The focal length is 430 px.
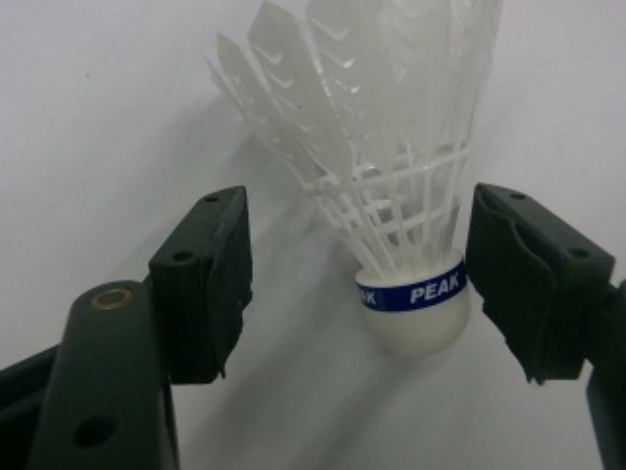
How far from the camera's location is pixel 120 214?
117 millimetres

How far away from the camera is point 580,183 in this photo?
125 millimetres

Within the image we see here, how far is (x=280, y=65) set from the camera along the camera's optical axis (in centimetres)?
6.5

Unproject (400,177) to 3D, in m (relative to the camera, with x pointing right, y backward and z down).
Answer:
(0.015, -0.073, -0.010)

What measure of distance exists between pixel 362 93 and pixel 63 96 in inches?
3.74

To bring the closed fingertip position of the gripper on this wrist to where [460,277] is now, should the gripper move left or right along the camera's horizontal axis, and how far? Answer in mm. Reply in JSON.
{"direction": "right", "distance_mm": 23}

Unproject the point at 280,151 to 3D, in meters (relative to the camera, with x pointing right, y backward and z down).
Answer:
(-0.006, -0.079, -0.015)

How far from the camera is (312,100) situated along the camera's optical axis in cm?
6.6

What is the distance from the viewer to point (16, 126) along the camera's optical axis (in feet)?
0.387

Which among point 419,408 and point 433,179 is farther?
point 419,408

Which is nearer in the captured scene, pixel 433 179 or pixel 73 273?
pixel 433 179

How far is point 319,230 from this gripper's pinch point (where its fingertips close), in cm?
1.5

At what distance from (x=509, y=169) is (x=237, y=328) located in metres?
0.091

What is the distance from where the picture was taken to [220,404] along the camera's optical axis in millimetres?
114

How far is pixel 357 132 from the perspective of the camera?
69 mm

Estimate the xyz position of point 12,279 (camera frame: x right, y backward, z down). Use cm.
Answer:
(-7.9, -11.4, 1.2)

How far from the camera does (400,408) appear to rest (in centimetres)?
11.6

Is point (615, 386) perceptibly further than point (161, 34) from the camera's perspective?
No

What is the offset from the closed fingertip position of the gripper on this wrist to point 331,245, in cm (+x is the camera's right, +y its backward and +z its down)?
(-0.4, -1.2, 0.8)

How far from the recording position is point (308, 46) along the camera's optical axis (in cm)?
6.3

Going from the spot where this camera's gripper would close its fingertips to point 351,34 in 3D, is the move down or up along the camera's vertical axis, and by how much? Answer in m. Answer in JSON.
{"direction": "up", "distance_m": 0.024}

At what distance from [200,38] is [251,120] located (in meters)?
0.061

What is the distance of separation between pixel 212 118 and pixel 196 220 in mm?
48

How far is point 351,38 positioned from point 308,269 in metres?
0.069
